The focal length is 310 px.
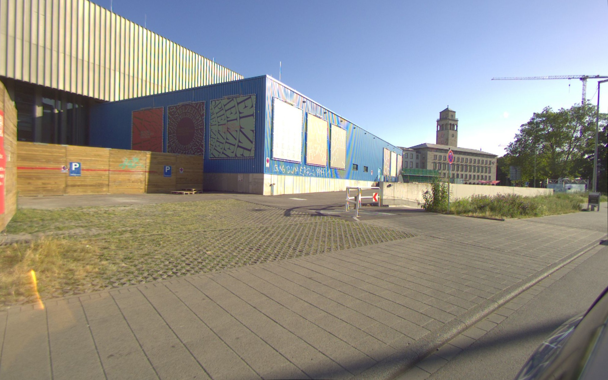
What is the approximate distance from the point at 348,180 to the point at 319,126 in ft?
30.6

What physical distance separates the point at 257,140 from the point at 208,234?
1573 cm

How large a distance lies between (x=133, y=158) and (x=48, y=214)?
397 inches

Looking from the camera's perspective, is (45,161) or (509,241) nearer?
(509,241)

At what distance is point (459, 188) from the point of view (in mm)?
18371

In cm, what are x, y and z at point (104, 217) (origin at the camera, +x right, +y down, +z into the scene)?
(-565, 86, 911)

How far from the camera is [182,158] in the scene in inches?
827

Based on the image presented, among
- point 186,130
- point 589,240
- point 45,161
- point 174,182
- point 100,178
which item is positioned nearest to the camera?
point 589,240

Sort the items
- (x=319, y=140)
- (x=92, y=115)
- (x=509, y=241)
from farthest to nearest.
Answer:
(x=92, y=115), (x=319, y=140), (x=509, y=241)

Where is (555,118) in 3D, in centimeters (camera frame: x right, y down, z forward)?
(6319, -1610, 7779)

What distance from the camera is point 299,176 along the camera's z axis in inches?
1038

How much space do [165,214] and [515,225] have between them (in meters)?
11.7

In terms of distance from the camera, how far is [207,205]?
522 inches

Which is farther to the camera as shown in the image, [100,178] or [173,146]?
[173,146]

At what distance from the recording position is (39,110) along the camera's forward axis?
2869cm

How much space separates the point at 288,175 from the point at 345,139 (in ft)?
41.8

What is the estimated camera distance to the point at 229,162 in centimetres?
2350

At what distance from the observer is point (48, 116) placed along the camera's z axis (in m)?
36.9

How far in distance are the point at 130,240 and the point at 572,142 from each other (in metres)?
96.6

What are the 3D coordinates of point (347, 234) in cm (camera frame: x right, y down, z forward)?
(122, 119, 803)

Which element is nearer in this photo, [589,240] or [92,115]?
[589,240]

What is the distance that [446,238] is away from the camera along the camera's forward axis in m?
8.07

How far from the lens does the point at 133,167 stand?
61.1 ft
